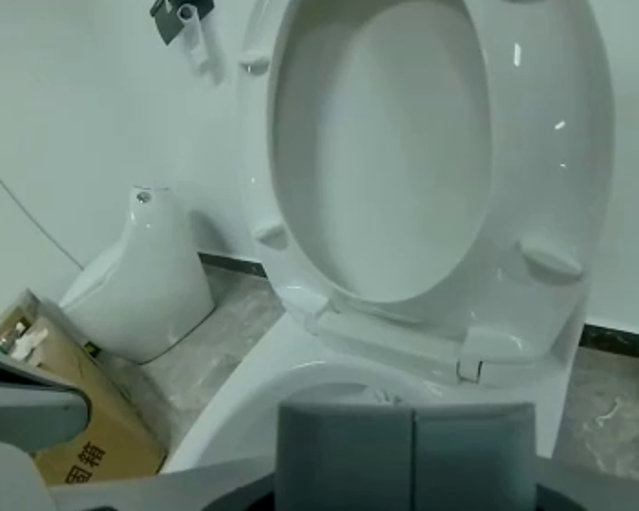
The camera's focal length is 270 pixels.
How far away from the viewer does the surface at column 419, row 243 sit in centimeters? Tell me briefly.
That's 25.4 centimeters.
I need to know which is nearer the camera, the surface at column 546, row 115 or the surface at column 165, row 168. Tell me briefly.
The surface at column 546, row 115 is nearer the lens.
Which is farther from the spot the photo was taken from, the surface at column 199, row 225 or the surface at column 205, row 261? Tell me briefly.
The surface at column 205, row 261 is deeper.
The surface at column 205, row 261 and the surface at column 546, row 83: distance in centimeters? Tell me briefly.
The distance is about 175.9 centimeters.
